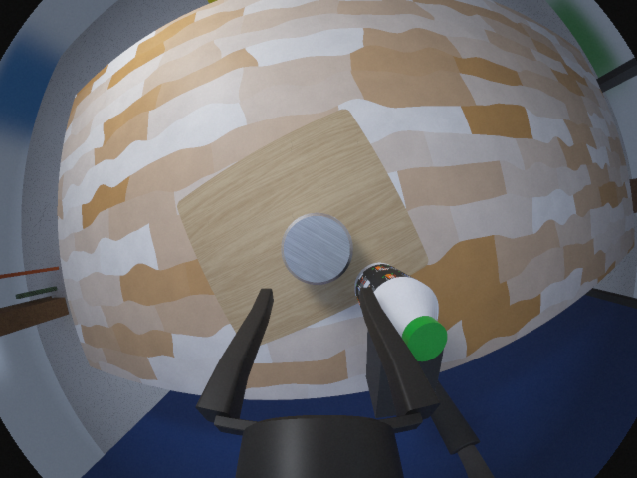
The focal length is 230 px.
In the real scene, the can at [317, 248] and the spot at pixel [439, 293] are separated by 19.1 centimetres, point to point.
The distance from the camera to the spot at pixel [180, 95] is 30.0 centimetres.
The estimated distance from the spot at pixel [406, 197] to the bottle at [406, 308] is 18.0 centimetres.
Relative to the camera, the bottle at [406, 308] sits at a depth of 15.4 centimetres.
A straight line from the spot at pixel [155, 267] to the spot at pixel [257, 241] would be 19.5 centimetres long.
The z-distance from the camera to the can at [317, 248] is 26.0 centimetres.
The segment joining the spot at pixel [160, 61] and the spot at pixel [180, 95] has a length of 16.1 centimetres.
